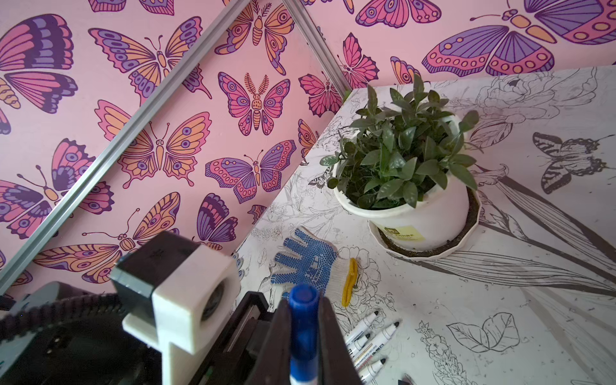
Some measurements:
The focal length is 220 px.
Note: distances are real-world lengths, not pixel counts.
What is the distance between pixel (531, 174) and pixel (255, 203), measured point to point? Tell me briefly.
Approximately 25.6 inches.
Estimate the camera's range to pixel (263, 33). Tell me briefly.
Around 24.0 inches.
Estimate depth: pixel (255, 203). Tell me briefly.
That's 29.1 inches.
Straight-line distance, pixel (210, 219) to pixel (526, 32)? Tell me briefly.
My estimate is 31.3 inches.
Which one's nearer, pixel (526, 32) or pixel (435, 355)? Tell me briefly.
Pixel (435, 355), it seems.
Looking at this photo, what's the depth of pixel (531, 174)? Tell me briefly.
I'd say 11.5 inches.
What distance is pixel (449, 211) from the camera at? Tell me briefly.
Around 10.5 inches.
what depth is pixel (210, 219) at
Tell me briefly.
The depth is 26.7 inches.
